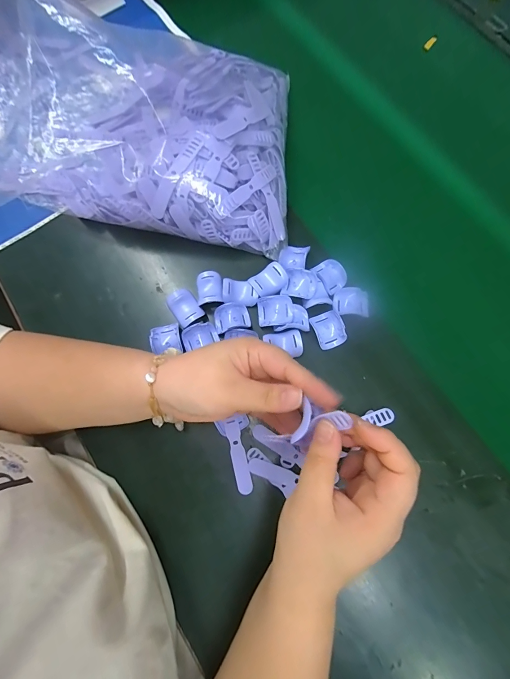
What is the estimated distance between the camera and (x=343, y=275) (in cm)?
36.5

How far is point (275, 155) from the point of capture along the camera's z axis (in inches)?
14.78

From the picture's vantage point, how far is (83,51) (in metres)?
0.460

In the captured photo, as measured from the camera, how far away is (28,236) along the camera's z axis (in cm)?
39.7

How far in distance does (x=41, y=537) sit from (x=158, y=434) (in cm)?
14.4

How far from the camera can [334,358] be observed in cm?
34.9

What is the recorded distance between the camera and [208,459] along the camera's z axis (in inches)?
13.10

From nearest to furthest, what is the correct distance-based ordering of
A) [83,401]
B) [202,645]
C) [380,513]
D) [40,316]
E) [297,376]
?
[380,513], [297,376], [83,401], [202,645], [40,316]

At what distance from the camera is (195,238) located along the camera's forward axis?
1.204 ft

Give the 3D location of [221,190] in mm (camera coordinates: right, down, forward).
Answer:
(-34, -151, 332)

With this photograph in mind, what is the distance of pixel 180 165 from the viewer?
32.4 cm

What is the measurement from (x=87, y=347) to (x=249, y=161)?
0.805ft

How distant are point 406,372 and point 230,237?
9.13 inches

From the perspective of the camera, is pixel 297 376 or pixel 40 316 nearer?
pixel 297 376

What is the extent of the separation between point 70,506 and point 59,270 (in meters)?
0.266

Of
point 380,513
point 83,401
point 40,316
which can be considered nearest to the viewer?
point 380,513

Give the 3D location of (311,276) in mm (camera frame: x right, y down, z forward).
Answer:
(60, -67, 350)

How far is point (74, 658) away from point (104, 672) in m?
0.019

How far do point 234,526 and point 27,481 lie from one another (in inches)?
7.18

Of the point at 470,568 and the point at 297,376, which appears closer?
the point at 297,376

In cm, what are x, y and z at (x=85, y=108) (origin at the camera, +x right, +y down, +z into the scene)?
(-22.1, -30.1, 42.7)

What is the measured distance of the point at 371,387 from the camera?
0.337 m

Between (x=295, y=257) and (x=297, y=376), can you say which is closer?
(x=297, y=376)
